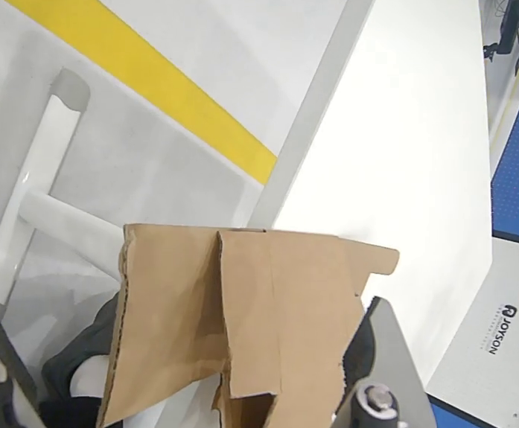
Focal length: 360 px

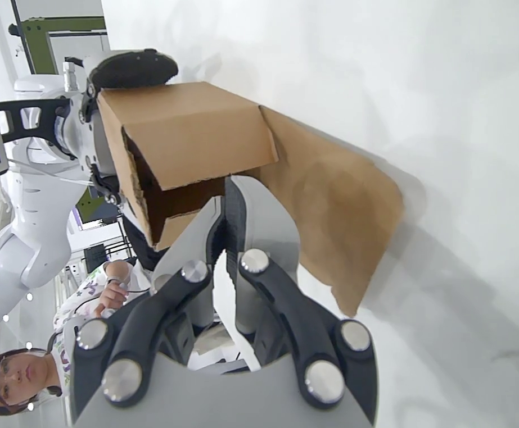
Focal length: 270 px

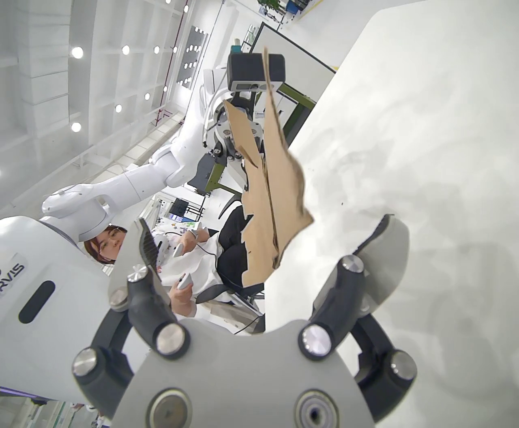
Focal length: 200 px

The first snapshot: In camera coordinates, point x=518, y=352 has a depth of 2.831 metres.
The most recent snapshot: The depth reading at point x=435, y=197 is 0.193 metres.
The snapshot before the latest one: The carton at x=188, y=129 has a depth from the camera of 0.133 metres.
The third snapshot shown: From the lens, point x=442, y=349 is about 0.140 metres away.
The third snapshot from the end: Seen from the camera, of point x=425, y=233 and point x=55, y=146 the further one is point x=55, y=146.
